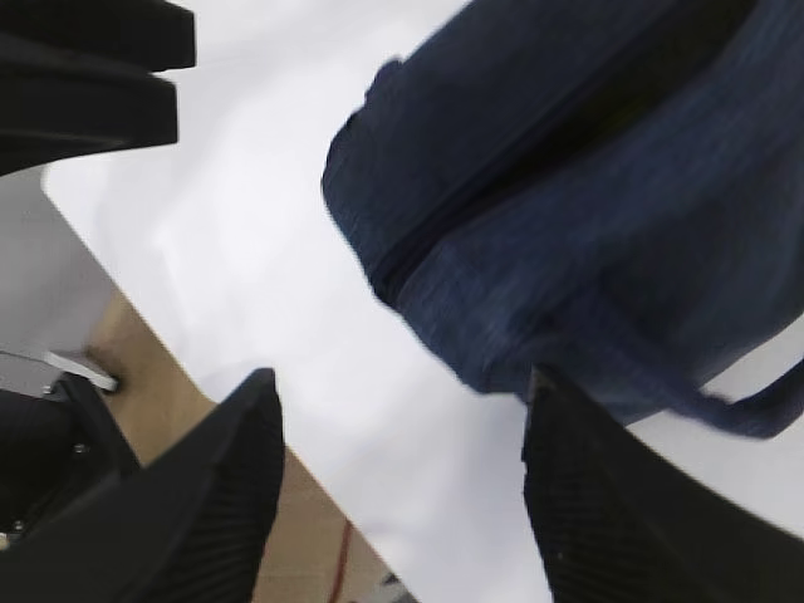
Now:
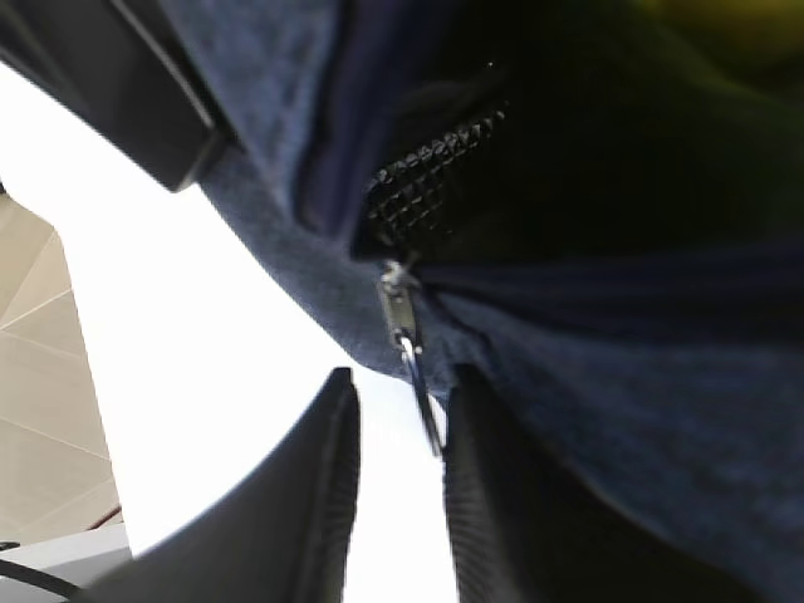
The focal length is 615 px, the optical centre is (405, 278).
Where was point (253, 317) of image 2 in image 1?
[395, 411]
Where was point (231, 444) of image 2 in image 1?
[418, 492]
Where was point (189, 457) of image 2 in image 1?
[397, 510]
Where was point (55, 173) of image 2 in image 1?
[229, 372]
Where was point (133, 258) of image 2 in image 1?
[305, 405]
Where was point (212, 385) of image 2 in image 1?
[390, 462]
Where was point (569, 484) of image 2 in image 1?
on the gripper
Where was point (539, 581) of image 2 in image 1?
on the gripper
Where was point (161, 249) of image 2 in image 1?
[319, 393]
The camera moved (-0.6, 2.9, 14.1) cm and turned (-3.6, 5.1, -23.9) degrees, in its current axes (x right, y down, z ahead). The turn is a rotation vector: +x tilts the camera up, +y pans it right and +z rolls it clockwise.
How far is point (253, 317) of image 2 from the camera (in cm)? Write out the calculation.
In image 1: (395, 411)
Lens distortion: small
Without the rotation = (395, 411) rotated by (3.6, -5.1, 23.9) degrees = (297, 347)
Shift in x = 297 - 253 = 44 px
Pixels from centre = 297 - 405 = -108 px
Depth = (focal length * move right - pixels from centre * move ahead) / shift = (615 * (-0.6) - (-108) * 14.1) / 44 = (-369 - (-1522.8)) / 44 = 1153.8 / 44 = 26.2 cm
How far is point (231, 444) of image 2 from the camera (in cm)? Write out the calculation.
In image 1: (418, 492)
Lens distortion: small
Without the rotation = (418, 492) rotated by (3.6, -5.1, 23.9) degrees = (286, 428)
Shift in x = 286 - 231 = 55 px
Pixels from centre = 286 - 405 = -119 px
Depth = (focal length * move right - pixels from centre * move ahead) / shift = (615 * (-0.6) - (-119) * 14.1) / 55 = (-369 - (-1677.9)) / 55 = 1308.9 / 55 = 23.8 cm
